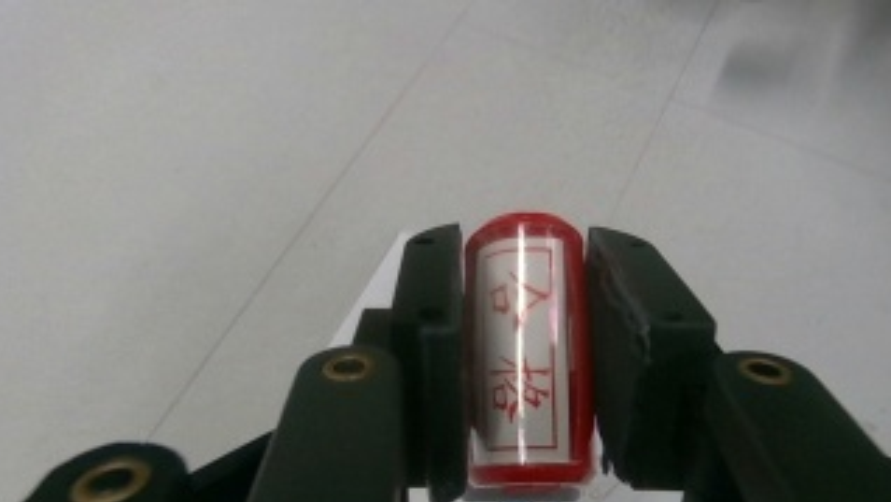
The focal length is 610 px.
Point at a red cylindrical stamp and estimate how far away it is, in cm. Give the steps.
Position in the image: (525, 259)
Endpoints: (523, 214), (533, 488)
Size in the image = sqrt((533 - 523)^2 + (488 - 214)^2) = 274 px
True size: about 4.7 cm
Distance from the camera = focal length * true size / size in the image = 610 * 4.7 / 274 = 10.5 cm
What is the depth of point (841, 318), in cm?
19.5
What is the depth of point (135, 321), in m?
0.190
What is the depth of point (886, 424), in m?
0.180
